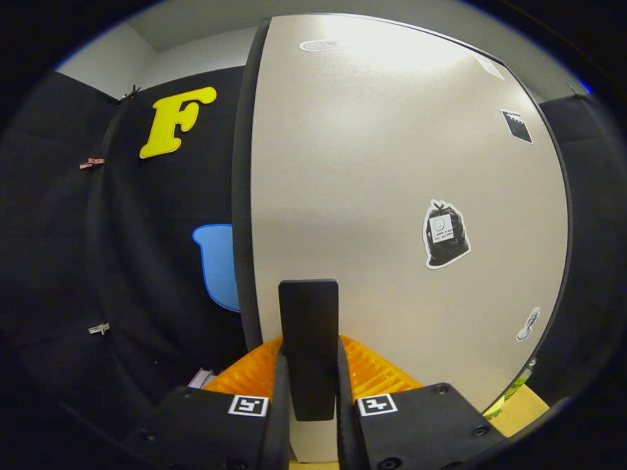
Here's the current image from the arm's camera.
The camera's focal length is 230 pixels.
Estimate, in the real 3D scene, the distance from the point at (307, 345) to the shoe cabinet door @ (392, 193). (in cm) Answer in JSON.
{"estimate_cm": 12.2}
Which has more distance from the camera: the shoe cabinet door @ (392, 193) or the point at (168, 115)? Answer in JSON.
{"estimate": "point at (168, 115)"}
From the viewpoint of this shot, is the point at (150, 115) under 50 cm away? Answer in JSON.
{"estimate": false}
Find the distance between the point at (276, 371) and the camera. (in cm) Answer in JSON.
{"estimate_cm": 9.6}
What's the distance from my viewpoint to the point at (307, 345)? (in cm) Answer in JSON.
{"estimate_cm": 11.2}
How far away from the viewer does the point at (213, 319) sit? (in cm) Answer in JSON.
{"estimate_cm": 59.3}
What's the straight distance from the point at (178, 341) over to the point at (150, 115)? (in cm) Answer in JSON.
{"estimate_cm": 95.6}
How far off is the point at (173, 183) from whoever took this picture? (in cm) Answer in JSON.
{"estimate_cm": 60.9}
